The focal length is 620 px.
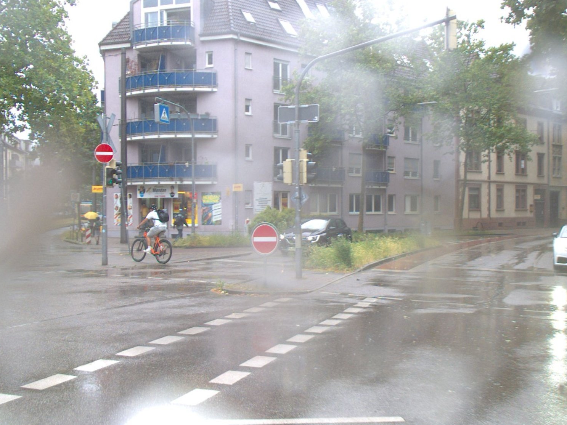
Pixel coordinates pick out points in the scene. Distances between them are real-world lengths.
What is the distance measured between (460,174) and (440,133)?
4.16 m

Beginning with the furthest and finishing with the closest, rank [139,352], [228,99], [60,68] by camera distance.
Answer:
[228,99] > [60,68] > [139,352]

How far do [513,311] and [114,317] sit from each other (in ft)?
21.2

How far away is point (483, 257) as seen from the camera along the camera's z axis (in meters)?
22.2

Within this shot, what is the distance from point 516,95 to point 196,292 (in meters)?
37.8

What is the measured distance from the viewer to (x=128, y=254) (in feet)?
77.0

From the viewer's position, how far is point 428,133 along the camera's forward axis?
50.9 meters

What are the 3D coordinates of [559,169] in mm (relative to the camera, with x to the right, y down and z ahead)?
(29984, -4419, 65783)

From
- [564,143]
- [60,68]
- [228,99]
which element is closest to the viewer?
[60,68]

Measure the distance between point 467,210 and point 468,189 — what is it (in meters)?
1.76

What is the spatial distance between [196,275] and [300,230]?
3.56 meters

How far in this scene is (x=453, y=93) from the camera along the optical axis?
46.9 metres

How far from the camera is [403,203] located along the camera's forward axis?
1922 inches

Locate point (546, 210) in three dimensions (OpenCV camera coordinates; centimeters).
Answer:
(2759, -19, 6352)

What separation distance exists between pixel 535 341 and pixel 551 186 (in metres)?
61.8

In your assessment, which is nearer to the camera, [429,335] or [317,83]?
[429,335]

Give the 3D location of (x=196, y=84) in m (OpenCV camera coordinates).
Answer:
(-5.39, -7.55, 38.34)

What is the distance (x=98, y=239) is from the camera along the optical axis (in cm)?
3363

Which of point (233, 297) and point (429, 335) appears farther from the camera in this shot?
point (233, 297)

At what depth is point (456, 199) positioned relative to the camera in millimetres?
53386

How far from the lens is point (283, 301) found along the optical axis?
1284 cm

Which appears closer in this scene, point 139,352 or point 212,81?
point 139,352

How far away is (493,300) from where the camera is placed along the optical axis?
11.7 metres
